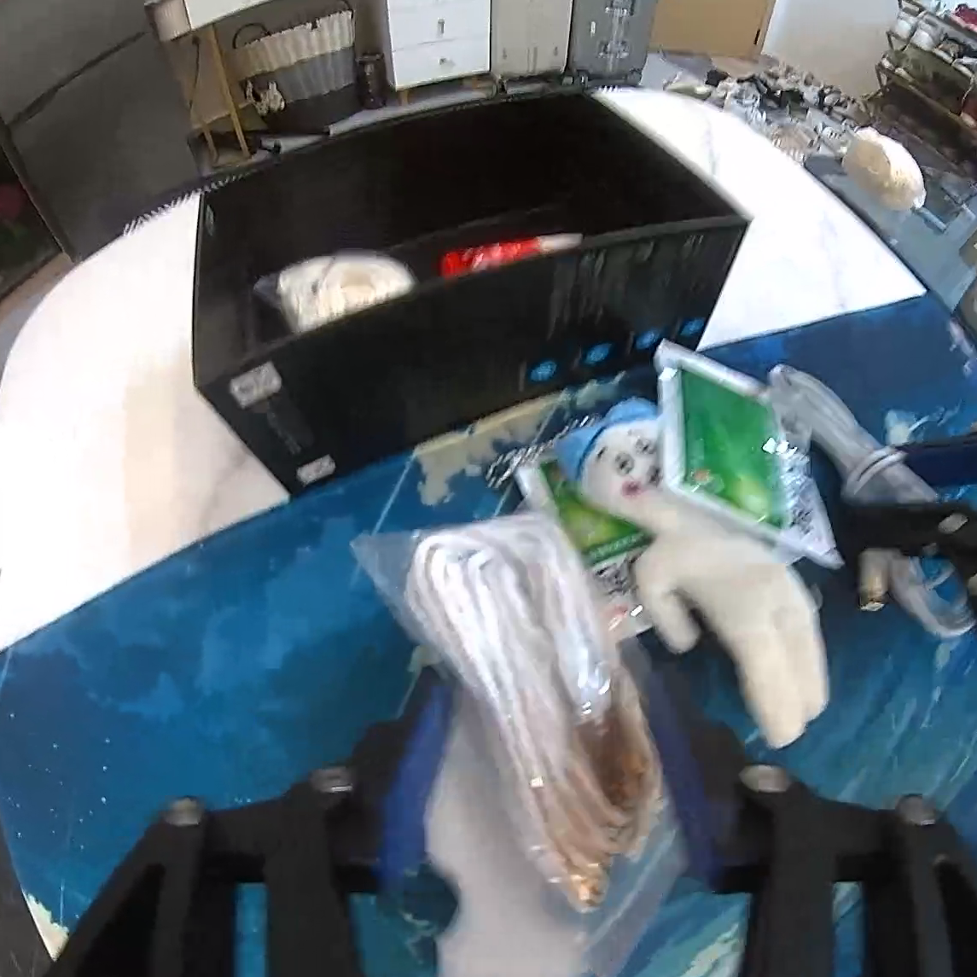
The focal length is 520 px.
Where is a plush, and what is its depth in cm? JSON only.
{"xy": [698, 563], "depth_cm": 14.0}
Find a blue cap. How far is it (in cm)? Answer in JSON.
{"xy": [570, 451], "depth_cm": 15.8}
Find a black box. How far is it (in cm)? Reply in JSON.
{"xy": [347, 393], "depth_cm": 13.6}
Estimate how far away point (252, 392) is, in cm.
11.7
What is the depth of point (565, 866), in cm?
10.5
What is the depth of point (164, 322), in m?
0.20
